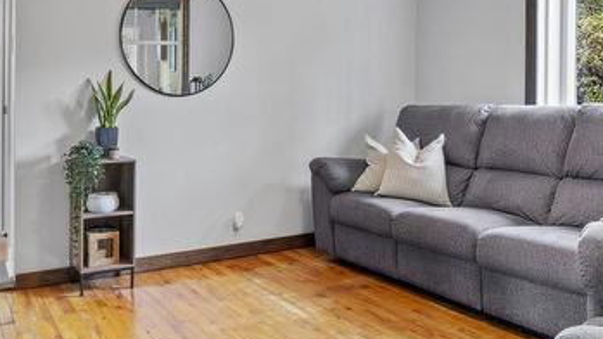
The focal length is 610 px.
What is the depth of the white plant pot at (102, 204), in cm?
348.1
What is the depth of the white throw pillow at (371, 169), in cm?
404.3
